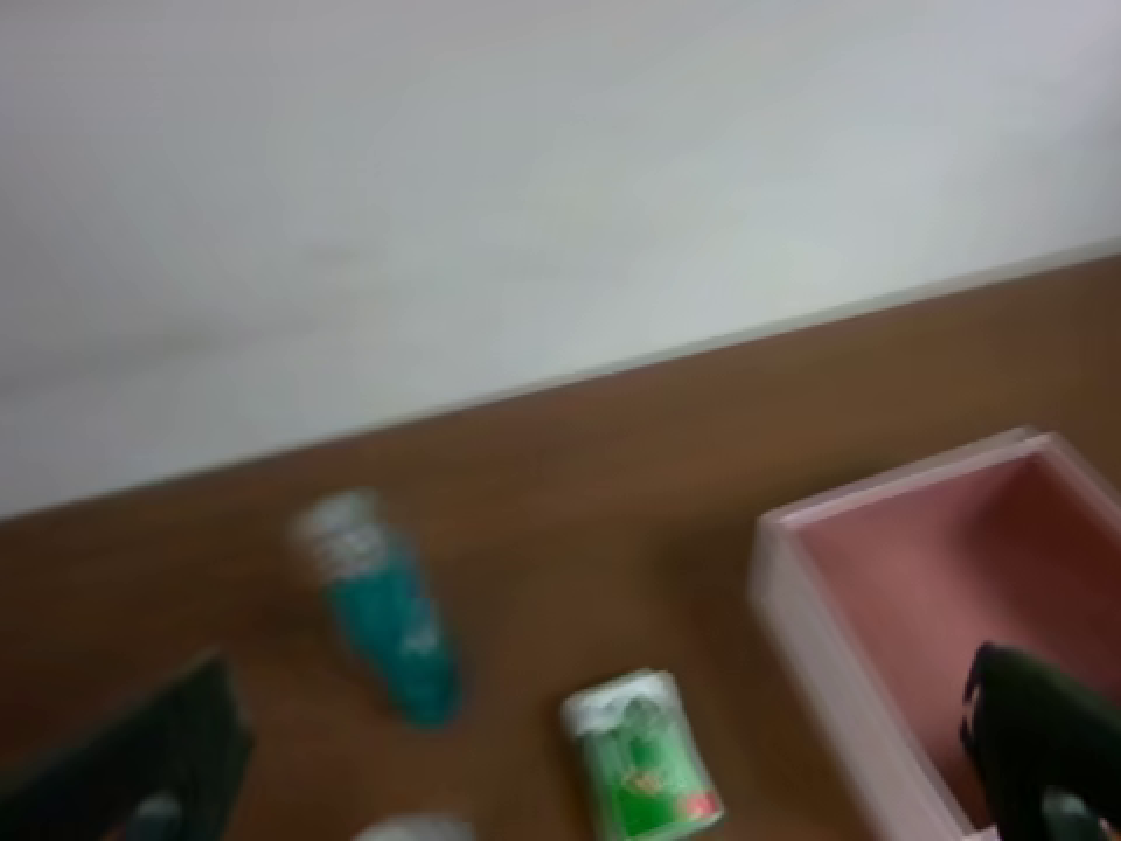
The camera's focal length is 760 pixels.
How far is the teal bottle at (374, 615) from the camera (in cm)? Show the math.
Actual size: about 4.7 cm
Edge pixels: (341, 630), (426, 592)
Apparent size = sqrt((426 - 341)^2 + (630 - 592)^2) = 93 px
Distance from the camera = focal length * actual size / apparent size = 760 * 4.7 / 93 = 38.4 cm
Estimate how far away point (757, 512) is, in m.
0.570
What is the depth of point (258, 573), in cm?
56.5
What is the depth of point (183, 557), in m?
0.582
